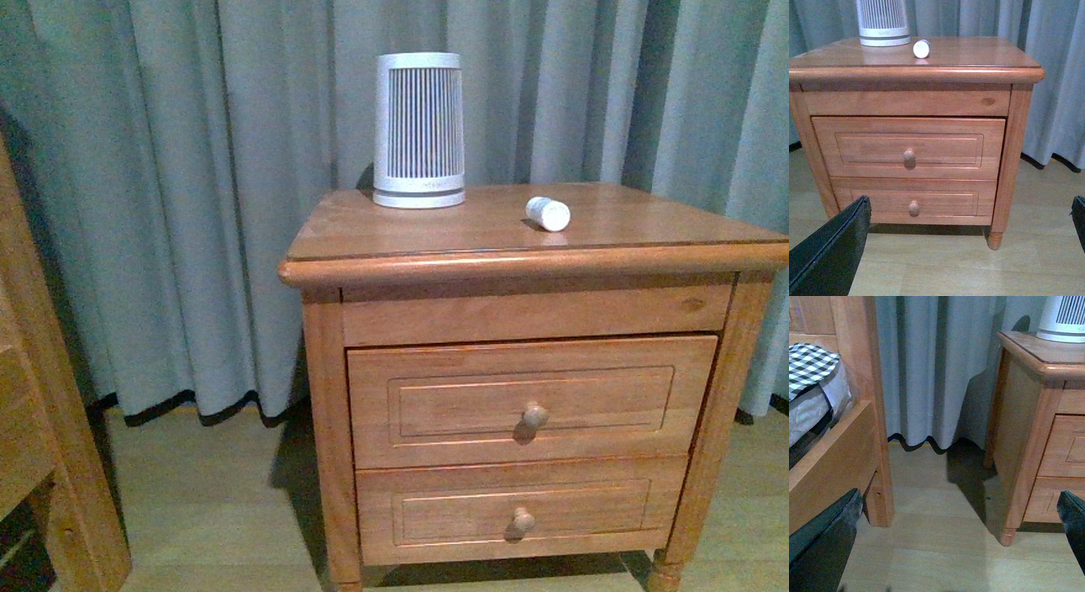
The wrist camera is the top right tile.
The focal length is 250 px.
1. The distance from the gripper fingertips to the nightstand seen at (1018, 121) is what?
Approx. 0.394 meters.
